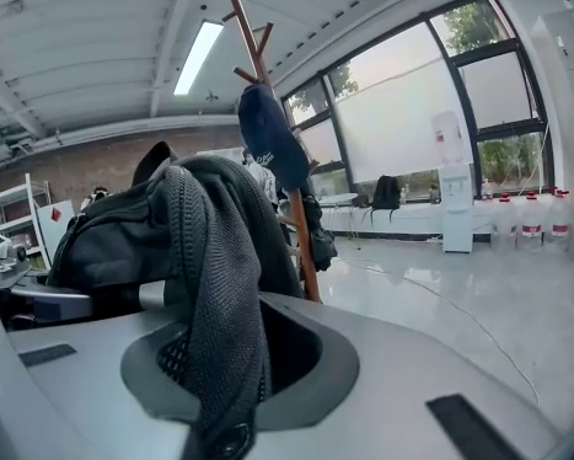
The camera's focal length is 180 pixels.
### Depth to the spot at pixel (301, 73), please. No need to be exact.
It's roughly 227 centimeters from the lens.

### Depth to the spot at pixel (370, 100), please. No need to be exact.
It's roughly 210 centimeters from the lens.

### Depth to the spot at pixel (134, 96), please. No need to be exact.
It's roughly 166 centimeters from the lens.

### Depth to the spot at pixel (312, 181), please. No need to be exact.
It's roughly 325 centimeters from the lens.

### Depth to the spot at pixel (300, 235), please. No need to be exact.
It's roughly 52 centimeters from the lens.

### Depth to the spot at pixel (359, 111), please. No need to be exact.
It's roughly 226 centimeters from the lens.

